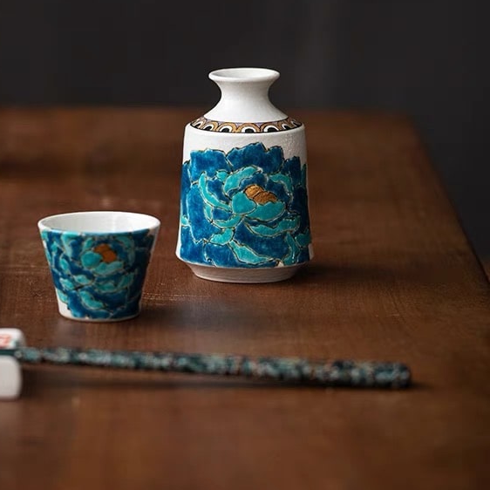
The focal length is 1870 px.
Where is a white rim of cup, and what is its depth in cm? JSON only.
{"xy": [104, 225], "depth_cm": 88.7}
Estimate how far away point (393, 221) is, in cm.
108.7
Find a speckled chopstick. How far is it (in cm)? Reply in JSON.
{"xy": [201, 364], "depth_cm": 78.8}
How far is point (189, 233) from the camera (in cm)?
92.0
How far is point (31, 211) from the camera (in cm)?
110.9
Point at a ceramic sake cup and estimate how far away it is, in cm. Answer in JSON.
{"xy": [98, 262], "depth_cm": 84.4}
